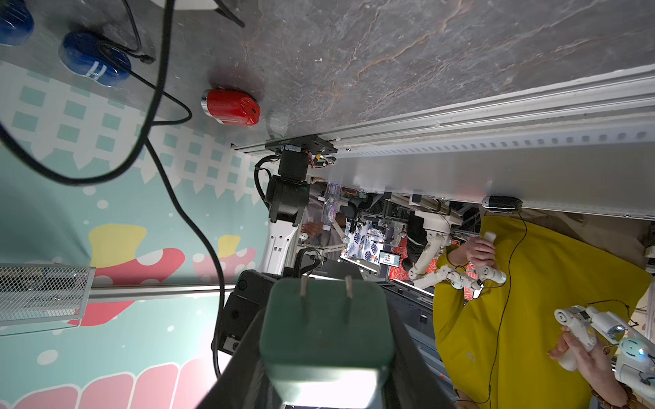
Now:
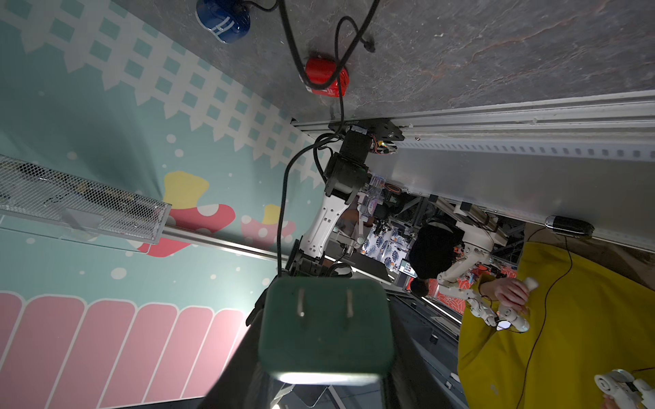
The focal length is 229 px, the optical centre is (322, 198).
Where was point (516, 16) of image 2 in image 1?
[377, 38]
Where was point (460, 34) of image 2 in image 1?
[337, 57]
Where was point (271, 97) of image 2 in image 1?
[201, 127]
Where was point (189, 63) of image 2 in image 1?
[98, 104]
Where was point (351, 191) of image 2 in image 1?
[296, 211]
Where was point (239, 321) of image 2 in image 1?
[210, 368]
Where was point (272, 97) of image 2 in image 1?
[199, 127]
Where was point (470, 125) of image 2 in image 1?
[386, 134]
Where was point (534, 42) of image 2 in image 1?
[404, 59]
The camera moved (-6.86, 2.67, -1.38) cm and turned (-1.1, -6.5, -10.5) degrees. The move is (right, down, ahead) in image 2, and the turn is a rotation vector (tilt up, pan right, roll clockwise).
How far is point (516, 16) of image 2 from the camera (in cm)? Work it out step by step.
In image 1: (377, 38)
Lens distortion: small, but non-square pixels can throw off triangulation
Estimated depth: about 17.2 cm
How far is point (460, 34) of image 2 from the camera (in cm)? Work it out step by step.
In image 1: (337, 57)
Lens distortion: small, but non-square pixels can throw off triangulation
Estimated depth: about 20.5 cm
